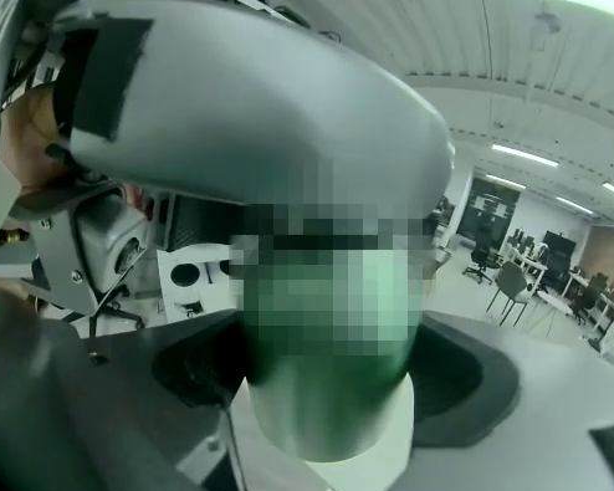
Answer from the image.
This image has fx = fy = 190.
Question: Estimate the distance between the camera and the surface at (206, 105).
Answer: Around 3.8 centimeters.

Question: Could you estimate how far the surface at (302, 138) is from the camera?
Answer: Around 4.8 centimeters.

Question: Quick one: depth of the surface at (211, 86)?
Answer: Around 3.6 centimeters.

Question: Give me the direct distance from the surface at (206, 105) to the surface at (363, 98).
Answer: Around 4.6 centimeters.

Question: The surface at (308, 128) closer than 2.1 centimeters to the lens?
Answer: Nope.

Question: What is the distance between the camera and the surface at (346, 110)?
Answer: Around 4.6 centimeters.

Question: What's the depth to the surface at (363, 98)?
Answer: Around 4.6 centimeters.

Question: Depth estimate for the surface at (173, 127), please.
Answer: Around 3.9 centimeters.

